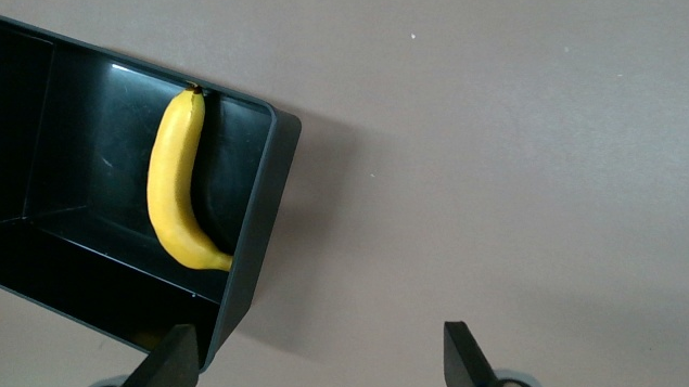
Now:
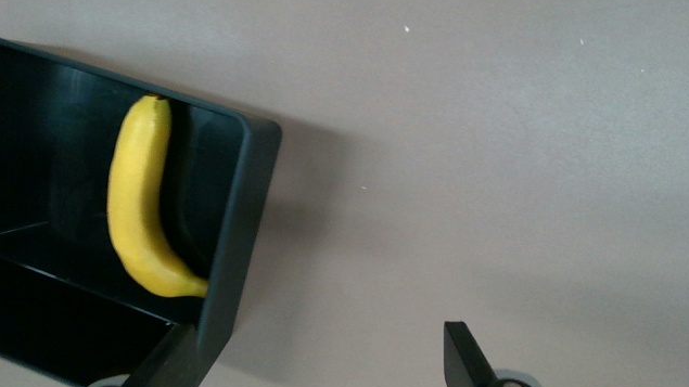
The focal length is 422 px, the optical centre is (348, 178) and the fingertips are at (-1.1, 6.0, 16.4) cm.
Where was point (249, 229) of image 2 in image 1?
[270, 208]
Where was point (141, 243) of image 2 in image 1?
[174, 219]
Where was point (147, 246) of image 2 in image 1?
[179, 222]
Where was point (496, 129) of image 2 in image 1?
[490, 125]
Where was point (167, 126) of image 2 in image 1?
[201, 117]
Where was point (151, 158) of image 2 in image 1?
[186, 144]
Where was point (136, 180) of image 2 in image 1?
[172, 163]
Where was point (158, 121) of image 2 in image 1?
[194, 112]
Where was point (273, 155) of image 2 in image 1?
[294, 144]
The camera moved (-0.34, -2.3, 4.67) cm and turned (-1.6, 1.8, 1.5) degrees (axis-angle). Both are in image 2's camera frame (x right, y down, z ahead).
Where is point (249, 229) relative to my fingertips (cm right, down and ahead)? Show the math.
Same point in image 1: (270, 208)
Lens distortion: small
With the camera's turn undone = (270, 208) rotated by (1.6, -1.8, -1.5) degrees = (257, 199)
Parallax in y = 199 - 229 = -30 px
Pixels from centre = 199 - 178 = 21 px
Depth = (focal length * move down - pixels from centre * move ahead) / parallax = (422 * (-2.3) - 21 * 4.67) / (-30) = (-970.6 - 98.07) / (-30) = -1068.67 / (-30) = 35.6 cm
Right of the camera = (x - centre x) * depth / focal length = (249 - 348) * 35.6 / 422 = -8.4 cm
Down from the camera = (y - centre y) * depth / focal length = (229 - 178) * 35.6 / 422 = 4.3 cm
Offset = (right, down, depth) - fingertips = (-8.4, 4.3, 35.6) - (-1.1, 6.0, 16.4) = (-7.3, -1.7, 19.2) cm
Would the fingertips close on that exact spot? no
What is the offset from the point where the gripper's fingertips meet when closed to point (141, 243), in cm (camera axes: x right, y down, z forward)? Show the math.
Same point in image 1: (174, 219)
Lens distortion: small
With the camera's turn undone = (174, 219) rotated by (1.6, -1.8, -1.5) degrees = (160, 212)
Parallax in y = 212 - 243 = -31 px
Pixels from centre = 212 - 178 = 34 px
Depth = (focal length * move down - pixels from centre * move ahead) / parallax = (422 * (-2.3) - 34 * 4.67) / (-31) = (-970.6 - 158.78) / (-31) = -1129.38 / (-31) = 36.4 cm
Right of the camera ≈ -18.1 cm
Down from the camera ≈ 5.7 cm
Offset = (right, down, depth) - fingertips = (-18.1, 5.7, 36.4) - (-1.1, 6.0, 16.4) = (-17.0, -0.3, 20.0) cm
Would the fingertips close on that exact spot? no
